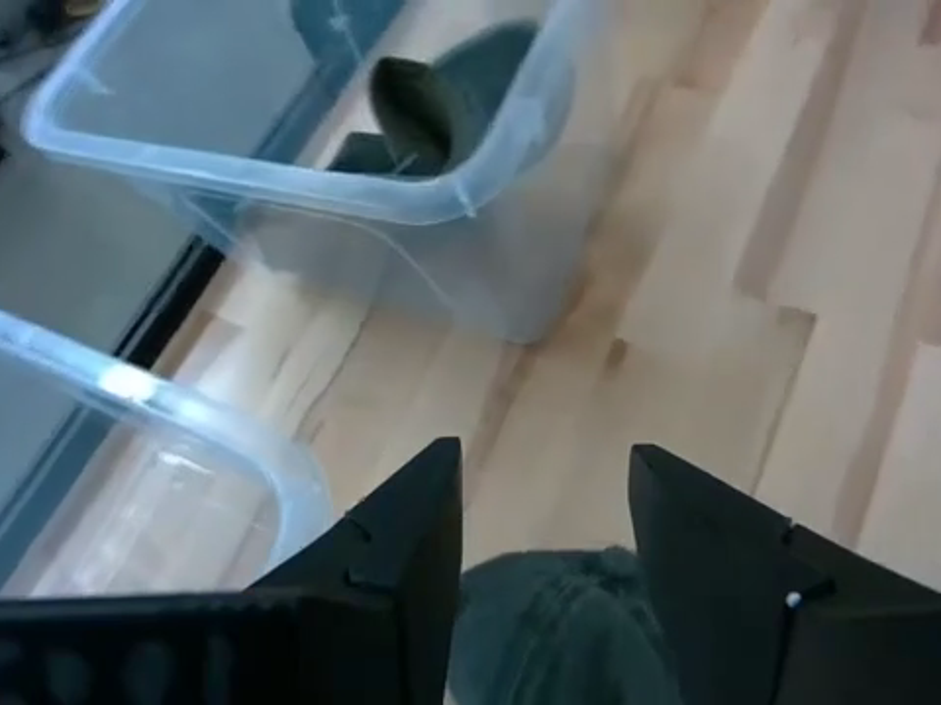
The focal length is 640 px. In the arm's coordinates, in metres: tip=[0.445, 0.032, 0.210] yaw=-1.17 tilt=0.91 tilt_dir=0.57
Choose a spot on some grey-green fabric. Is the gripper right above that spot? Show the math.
Grey-green fabric: at (557, 639)
Where the gripper would land: (606, 597)
Gap right in the picture ≈ -0.016 m
Gap up in the picture ≈ -0.012 m
Picture right, in the arm's axes = (cos(yaw), sin(yaw)) = (cos(-1.17), sin(-1.17)) = (0.390, -0.921)
Picture up, in the arm's axes = (-sin(yaw), cos(yaw)) = (0.921, 0.390)
Move = gap right × picture right + gap up × picture up = -0.016 × (0.390, -0.921) + (-0.012) × (0.921, 0.390) = (-0.017, 0.010) m
New position = tip + move = (0.445, 0.032) + (-0.017, 0.010) = (0.428, 0.042) m
Distance to move = √((-0.017)² + 0.010²) = 0.01972 m
Lined up (within 0.02 m)? 0.01972 < 0.02, so yes
